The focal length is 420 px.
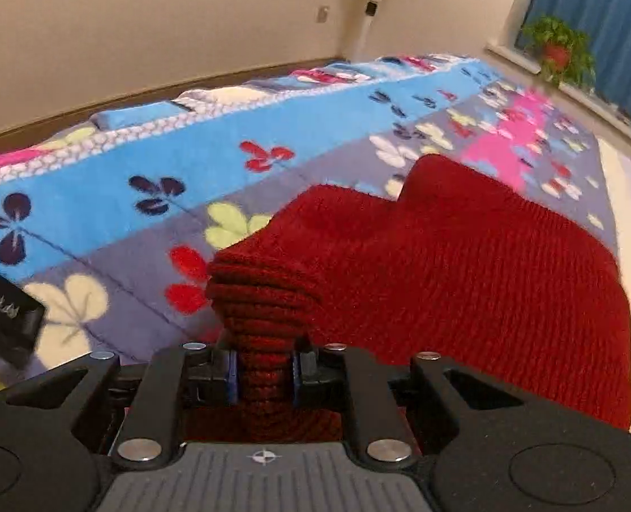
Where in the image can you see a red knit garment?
(467, 278)

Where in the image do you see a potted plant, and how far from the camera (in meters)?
(556, 44), 1.628 meters

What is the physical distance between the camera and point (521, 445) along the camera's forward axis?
0.193 ft

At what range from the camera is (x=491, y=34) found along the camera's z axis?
1.666 m

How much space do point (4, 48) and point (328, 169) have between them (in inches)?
38.50

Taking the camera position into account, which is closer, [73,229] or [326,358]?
[326,358]

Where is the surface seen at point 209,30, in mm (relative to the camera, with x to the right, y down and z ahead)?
(-368, -814, 1339)

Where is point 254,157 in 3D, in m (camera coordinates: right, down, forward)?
(-0.058, -0.096, 0.404)

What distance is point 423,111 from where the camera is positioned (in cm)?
68.5

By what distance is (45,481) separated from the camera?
4.4cm

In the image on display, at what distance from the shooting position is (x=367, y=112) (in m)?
0.593

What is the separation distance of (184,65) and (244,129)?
113.7 cm

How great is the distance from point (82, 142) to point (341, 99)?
1.250 ft

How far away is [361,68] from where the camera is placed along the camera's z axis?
75.7 centimetres

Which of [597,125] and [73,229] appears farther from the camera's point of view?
[597,125]

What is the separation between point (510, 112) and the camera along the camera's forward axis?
926 millimetres

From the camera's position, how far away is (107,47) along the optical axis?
3.462 ft

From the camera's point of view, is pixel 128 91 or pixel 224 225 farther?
pixel 128 91

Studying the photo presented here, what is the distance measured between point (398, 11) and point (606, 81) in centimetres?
132.1
